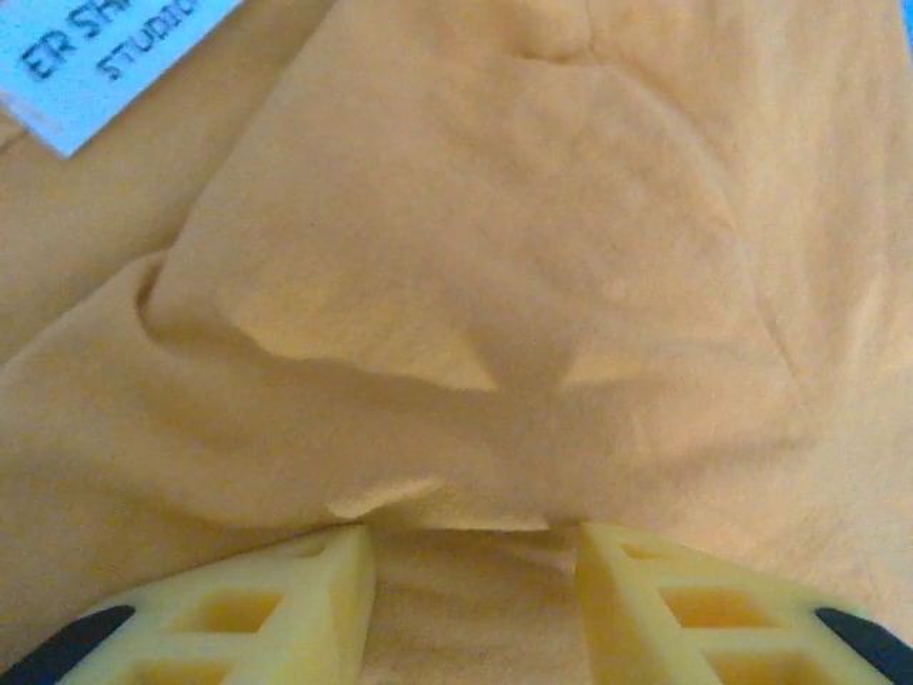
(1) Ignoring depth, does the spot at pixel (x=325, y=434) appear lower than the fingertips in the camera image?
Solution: No.
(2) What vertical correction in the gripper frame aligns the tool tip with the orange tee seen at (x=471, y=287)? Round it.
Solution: Up by 0.04 m.
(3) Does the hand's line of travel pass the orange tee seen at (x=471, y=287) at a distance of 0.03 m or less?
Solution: No.
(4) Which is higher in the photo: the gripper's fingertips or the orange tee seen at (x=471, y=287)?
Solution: The orange tee seen at (x=471, y=287).
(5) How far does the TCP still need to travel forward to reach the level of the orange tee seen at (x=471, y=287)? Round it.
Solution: Around 0.02 m.
